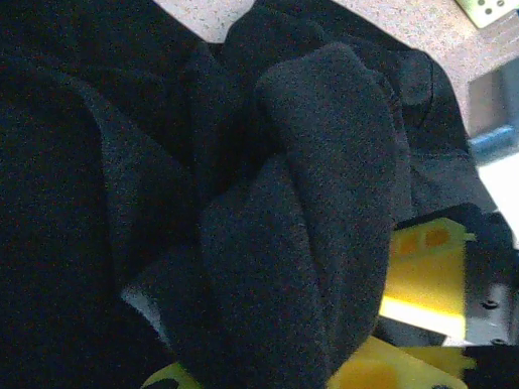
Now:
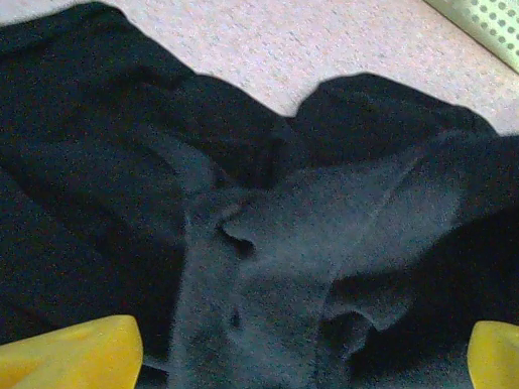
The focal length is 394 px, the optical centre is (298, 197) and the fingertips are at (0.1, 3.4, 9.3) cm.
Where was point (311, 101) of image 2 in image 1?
[243, 23]
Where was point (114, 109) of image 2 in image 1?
out of view
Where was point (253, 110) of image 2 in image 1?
[166, 29]
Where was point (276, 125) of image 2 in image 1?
[196, 52]
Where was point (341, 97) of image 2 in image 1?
[282, 22]
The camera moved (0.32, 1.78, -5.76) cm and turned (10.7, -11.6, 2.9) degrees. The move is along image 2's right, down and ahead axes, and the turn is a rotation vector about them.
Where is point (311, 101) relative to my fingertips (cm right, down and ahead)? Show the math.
Same point in image 1: (243, 23)
Lens distortion: small
Corrected for the turn = (243, 23) rotated by (-10.7, 11.6, -2.9) degrees = (318, 107)
Parallax in x = 318 − 311 = 7 px, too small to triangulate
Depth by eye ≈ 32.4 cm
Right of the camera = (x − centre x) × depth ÷ focal length = (311 − 298) × 32.4 ÷ 394 = 1.1 cm
Down from the camera = (y − centre y) × depth ÷ focal length = (101 − 197) × 32.4 ÷ 394 = -7.9 cm
From the fingertips = (right, down, depth) − fingertips = (1.1, -7.9, 32.4) − (0.1, 3.4, 9.3) = (1.0, -11.3, 23.1) cm
Between the fingers? no
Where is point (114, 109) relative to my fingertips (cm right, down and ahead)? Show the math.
Same point in image 1: out of view, so can't triangulate
Depth by eye ≈ 27.1 cm
Right of the camera ≈ -12.8 cm
Down from the camera ≈ -6.1 cm
From the fingertips = (right, down, depth) − fingertips = (-12.8, -6.1, 27.1) − (0.1, 3.4, 9.3) = (-12.9, -9.5, 17.8) cm
Between the fingers? no
